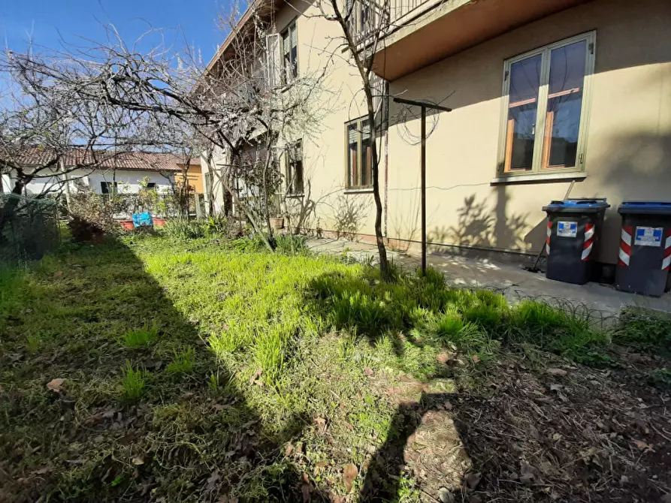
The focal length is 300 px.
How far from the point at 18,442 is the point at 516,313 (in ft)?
11.8

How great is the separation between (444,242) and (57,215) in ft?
31.4

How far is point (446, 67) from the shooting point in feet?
18.7

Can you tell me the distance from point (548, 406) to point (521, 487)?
67 centimetres

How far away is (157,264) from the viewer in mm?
5016

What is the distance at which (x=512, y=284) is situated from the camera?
404cm

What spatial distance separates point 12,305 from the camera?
3.31 meters

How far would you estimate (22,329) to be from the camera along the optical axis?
9.28 ft

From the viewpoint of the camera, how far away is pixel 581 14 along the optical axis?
4078mm

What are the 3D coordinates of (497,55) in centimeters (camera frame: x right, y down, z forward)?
(270, -329, 498)

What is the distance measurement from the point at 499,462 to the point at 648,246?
3.65m

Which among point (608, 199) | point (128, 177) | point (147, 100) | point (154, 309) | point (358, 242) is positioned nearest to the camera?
point (154, 309)

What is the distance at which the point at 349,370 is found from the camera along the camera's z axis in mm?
2160

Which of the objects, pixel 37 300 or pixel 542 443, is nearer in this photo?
pixel 542 443

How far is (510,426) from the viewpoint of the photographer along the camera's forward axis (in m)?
1.67

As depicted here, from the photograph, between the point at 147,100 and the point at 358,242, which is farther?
the point at 358,242

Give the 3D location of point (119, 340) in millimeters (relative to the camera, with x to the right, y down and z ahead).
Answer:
(-1874, 774, 2586)

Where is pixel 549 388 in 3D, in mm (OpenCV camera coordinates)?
(1415, 906, 1966)

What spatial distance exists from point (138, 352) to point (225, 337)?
0.72 m

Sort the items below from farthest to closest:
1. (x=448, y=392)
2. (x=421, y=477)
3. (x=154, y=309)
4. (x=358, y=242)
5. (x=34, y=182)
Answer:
(x=34, y=182)
(x=358, y=242)
(x=154, y=309)
(x=448, y=392)
(x=421, y=477)

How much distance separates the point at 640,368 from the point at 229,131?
25.0ft

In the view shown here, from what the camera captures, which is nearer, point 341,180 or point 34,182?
point 341,180

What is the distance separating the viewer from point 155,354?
239 centimetres
